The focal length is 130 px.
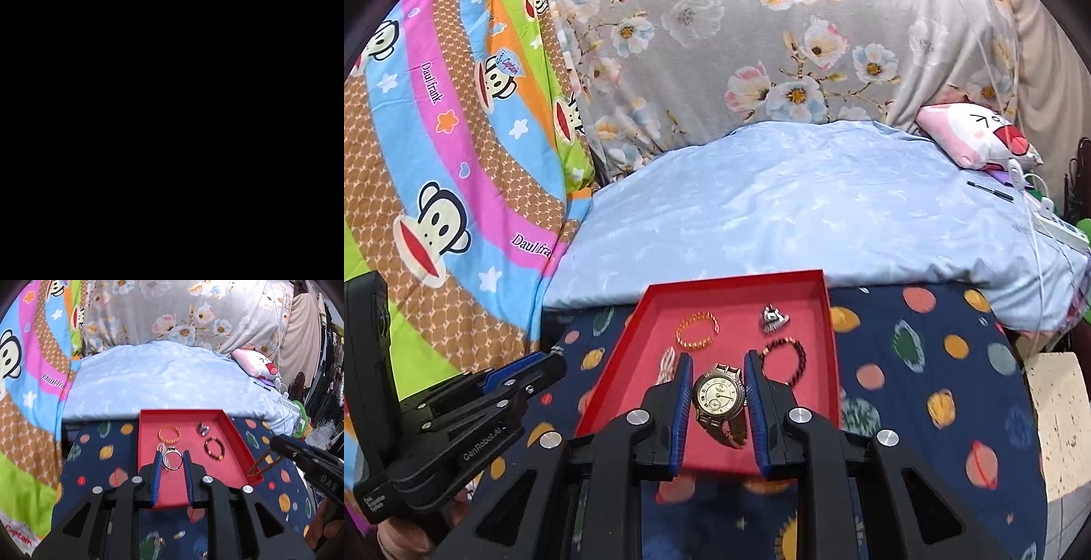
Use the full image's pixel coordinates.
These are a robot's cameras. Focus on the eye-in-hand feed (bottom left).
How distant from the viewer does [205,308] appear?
2.365 feet

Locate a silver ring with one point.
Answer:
(172, 461)

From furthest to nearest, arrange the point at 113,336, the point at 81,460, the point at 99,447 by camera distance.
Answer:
the point at 113,336
the point at 99,447
the point at 81,460

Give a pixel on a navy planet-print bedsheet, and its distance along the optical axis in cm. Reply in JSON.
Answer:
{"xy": [97, 452], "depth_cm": 27.7}

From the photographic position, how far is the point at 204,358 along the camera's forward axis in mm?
891

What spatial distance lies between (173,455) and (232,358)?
1082mm

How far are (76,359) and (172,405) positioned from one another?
645 mm

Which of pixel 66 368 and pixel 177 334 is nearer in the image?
pixel 66 368

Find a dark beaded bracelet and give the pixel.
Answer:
(214, 451)

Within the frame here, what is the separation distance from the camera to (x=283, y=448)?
0.345 feet

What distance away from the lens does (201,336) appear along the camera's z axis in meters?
0.92

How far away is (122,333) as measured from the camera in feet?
2.68

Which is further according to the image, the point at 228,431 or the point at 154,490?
the point at 228,431

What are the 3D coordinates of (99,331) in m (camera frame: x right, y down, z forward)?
(-0.569, -0.688, 0.751)

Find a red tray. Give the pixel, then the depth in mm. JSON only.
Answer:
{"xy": [236, 435], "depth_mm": 309}

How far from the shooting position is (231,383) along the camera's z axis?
0.62 m

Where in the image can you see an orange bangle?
(169, 433)

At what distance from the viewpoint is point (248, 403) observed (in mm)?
470

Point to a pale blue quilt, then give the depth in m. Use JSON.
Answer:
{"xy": [161, 383], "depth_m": 0.489}

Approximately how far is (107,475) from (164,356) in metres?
0.79

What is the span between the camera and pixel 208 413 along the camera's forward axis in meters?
0.38

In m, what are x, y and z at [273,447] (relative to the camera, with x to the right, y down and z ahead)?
(0.119, 0.032, 0.119)

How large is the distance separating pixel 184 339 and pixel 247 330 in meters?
0.58
